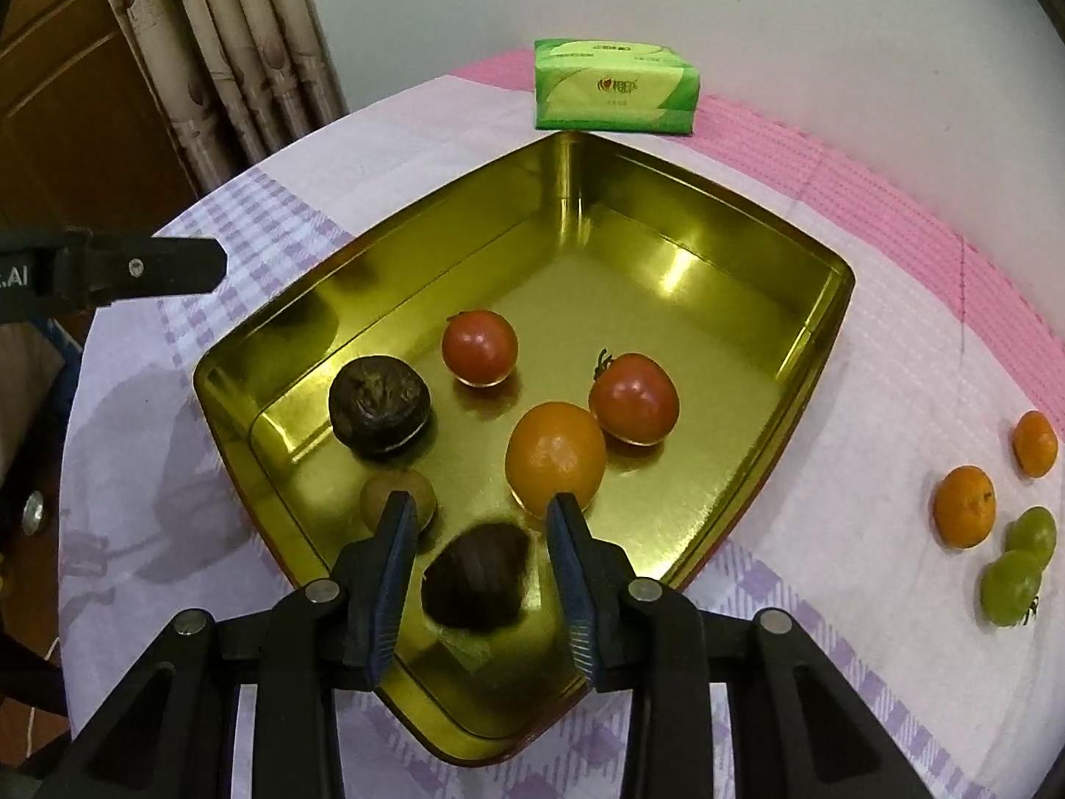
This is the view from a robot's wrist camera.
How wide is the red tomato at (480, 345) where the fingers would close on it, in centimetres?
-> 2.9 cm.
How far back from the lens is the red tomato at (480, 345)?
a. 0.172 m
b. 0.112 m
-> a.
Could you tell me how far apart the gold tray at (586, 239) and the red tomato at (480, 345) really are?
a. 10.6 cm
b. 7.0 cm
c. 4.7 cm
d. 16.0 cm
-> a.
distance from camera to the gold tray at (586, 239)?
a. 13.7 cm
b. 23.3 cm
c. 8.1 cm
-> b.
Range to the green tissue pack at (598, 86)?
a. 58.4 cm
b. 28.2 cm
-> b.
